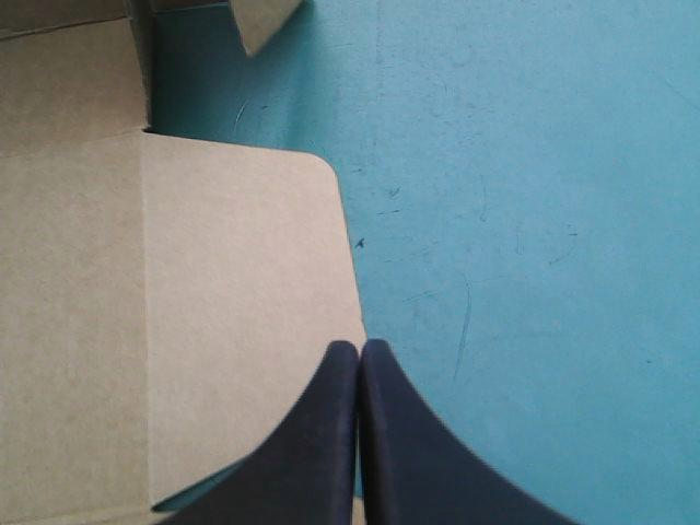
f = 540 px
Say the depth of the surface at (660,436). Answer in centimetres. Roughly is fine.
22
Say the depth of the surface at (228,308). Answer in centimetres. Roughly is fine.
25
Say the depth of the surface at (592,126). Answer in centimetres. Roughly is fine.
28
Say the depth of the surface at (158,130). Answer in centimetres. Roughly is fine.
30
Say the depth of the surface at (94,346). Answer in centimetres. Roughly is fine.
25
